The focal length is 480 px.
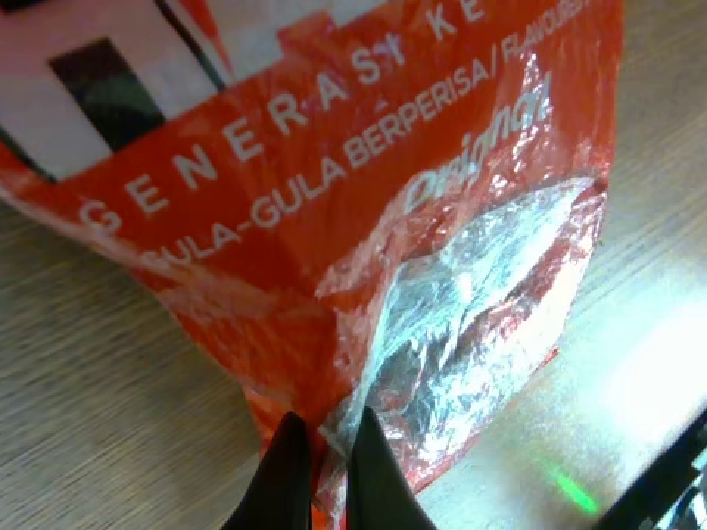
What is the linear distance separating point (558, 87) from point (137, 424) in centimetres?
11.8

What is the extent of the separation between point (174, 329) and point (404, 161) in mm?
55

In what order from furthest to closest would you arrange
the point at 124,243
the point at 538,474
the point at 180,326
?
the point at 538,474 > the point at 180,326 > the point at 124,243

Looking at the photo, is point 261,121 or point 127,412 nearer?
point 261,121

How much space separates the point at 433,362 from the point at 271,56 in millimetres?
79

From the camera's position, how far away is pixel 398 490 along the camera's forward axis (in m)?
0.066

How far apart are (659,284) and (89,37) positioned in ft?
0.894

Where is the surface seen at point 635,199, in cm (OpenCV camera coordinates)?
(11.1, -2.6, 19.2)

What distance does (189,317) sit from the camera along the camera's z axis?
0.274ft

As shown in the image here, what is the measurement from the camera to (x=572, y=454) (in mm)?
284

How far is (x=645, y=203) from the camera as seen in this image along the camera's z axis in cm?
20.0

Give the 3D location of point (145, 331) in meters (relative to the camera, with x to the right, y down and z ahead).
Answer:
(-0.040, 0.013, 0.089)

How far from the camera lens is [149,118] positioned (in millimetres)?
64

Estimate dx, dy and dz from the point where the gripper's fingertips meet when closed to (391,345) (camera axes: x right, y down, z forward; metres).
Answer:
(0.013, -0.016, 0.010)

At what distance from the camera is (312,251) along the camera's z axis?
8.1 cm

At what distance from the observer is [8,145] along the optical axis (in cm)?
5.8

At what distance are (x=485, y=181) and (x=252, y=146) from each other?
0.054 metres

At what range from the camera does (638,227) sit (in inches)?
8.08

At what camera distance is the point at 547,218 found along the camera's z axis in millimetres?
124

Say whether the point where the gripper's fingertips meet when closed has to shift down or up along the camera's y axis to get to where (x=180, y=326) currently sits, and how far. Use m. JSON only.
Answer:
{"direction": "up", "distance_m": 0.022}

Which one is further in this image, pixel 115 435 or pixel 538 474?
pixel 538 474

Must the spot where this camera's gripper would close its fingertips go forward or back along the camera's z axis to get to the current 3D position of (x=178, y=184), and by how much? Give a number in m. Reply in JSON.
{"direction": "back", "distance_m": 0.027}

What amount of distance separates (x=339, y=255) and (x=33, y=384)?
2.29 inches

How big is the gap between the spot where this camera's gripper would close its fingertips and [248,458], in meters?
0.037

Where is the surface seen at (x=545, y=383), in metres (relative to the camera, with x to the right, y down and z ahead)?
(0.085, 0.053, 0.215)

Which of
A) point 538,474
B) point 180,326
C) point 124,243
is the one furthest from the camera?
point 538,474
